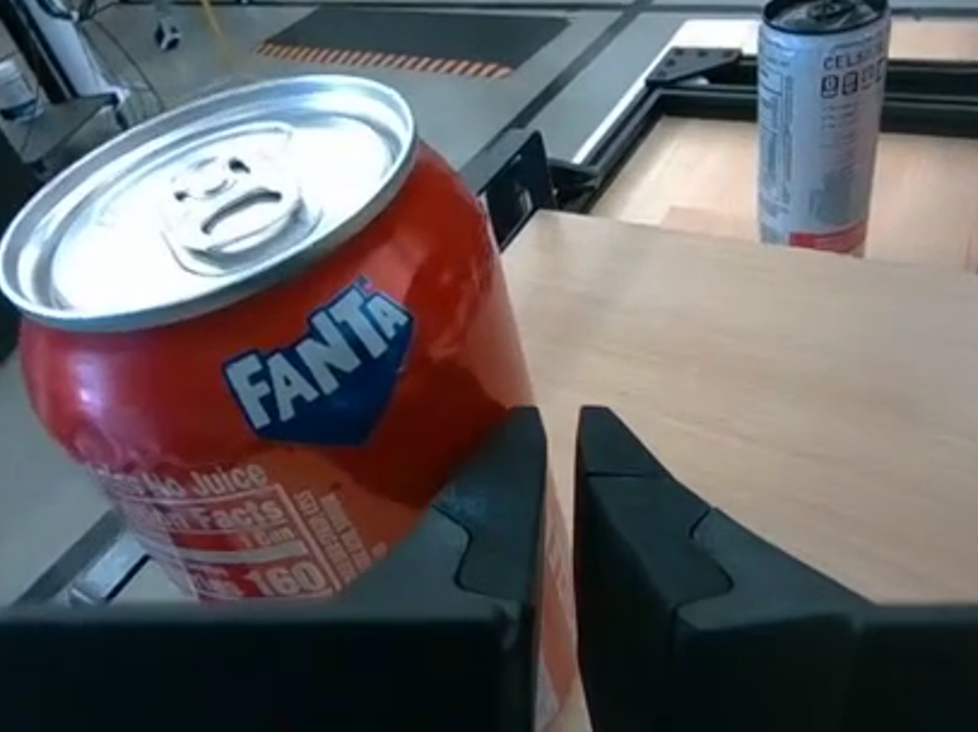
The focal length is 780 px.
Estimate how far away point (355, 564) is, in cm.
9.9
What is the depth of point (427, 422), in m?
0.098
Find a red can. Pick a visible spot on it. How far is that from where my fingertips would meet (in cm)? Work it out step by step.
Where the fingertips would meet: pixel (546, 442), depth ≈ 11.0 cm
Red can: pixel (251, 275), depth ≈ 8.3 cm
Ahead = object depth - fingertip depth = 8.3 - 11.0 = -2.7 cm
Right of the fingertips ≈ -3.4 cm
Down from the fingertips ≈ -2.2 cm
Total distance = sqrt(ahead^2 + right^2 + down^2) = sqrt((-2.7)^2 + (-3.4)^2 + (-2.2)^2) = 4.9 cm
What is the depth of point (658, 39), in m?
2.676
